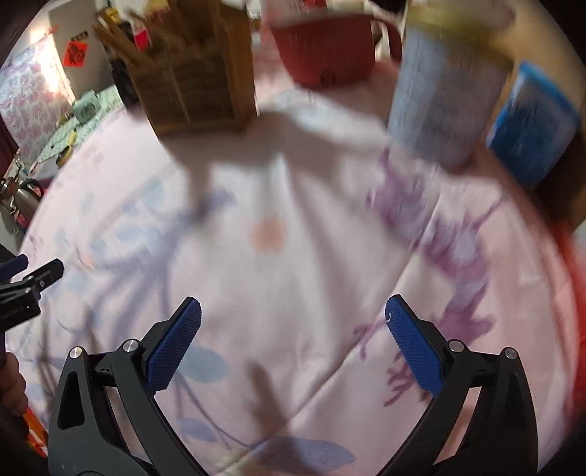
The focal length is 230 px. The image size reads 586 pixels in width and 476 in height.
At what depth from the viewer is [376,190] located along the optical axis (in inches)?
7.91

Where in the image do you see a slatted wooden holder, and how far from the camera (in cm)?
(198, 88), 19.8 cm

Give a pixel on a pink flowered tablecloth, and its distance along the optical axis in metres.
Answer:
(293, 279), 0.160 metres

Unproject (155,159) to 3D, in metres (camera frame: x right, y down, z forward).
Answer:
(-0.178, -0.096, 0.239)

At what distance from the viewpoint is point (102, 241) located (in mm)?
179

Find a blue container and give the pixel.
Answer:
(534, 120)

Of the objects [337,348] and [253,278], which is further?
[253,278]

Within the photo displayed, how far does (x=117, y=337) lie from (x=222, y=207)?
6.03 inches

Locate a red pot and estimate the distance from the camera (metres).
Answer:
(326, 51), 0.233 metres

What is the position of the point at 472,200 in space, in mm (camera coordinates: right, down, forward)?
(191, -36, 184)

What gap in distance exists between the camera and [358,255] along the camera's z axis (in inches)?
6.62

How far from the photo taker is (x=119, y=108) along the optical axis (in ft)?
1.18

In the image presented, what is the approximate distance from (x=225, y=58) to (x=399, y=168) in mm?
215

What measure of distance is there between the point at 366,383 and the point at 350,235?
0.374ft

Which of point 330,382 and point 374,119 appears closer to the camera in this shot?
point 330,382

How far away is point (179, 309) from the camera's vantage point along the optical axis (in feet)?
0.31

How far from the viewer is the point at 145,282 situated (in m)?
0.16

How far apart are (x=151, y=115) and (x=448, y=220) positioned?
377mm

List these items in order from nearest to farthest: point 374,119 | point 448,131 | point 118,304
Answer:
point 118,304
point 448,131
point 374,119

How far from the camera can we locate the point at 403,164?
22.0cm

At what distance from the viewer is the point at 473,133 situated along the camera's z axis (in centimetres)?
17.1

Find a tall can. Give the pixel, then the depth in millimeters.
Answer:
[446,91], 148 millimeters
